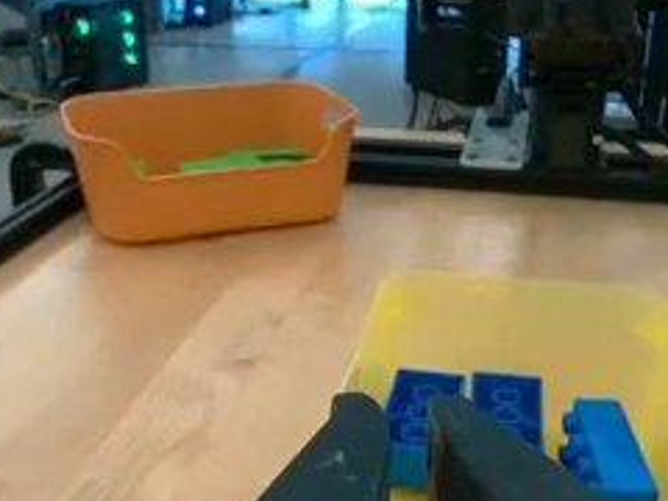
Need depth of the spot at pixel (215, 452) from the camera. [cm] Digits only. 39.7
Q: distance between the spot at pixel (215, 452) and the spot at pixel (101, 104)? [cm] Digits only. 37.5
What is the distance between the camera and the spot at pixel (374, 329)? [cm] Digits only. 39.3
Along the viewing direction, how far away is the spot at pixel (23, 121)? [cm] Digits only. 451.5
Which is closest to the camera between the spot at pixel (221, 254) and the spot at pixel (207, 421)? spot at pixel (207, 421)
